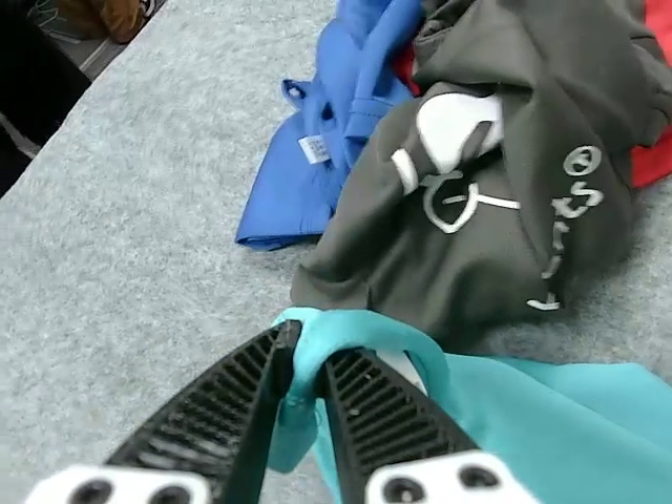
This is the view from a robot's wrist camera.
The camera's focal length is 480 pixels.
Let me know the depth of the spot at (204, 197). 321 mm
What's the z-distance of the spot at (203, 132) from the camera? 351 mm
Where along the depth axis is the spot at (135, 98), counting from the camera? 390 mm
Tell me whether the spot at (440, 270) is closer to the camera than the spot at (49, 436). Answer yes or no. yes
